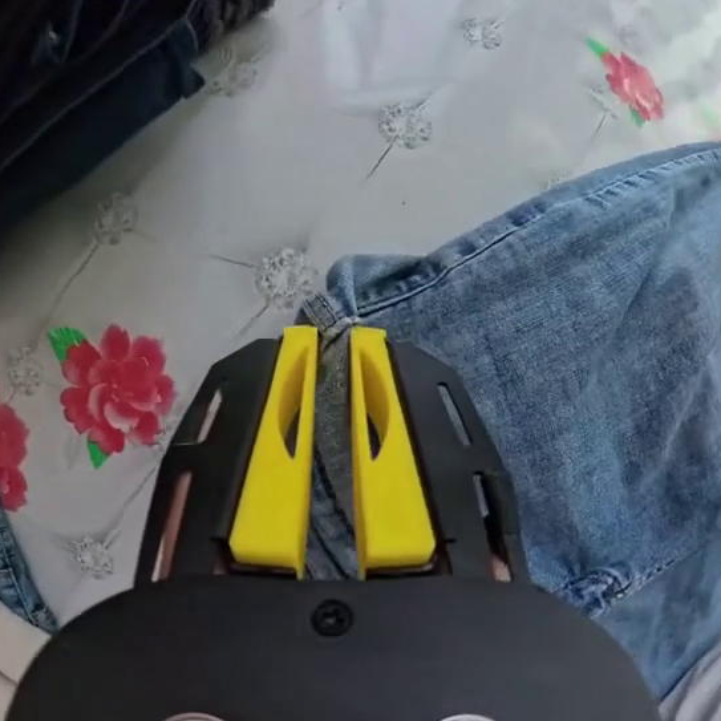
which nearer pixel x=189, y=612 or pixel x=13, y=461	pixel x=189, y=612
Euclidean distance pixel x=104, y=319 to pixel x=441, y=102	252 millimetres
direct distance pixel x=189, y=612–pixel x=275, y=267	178 millimetres
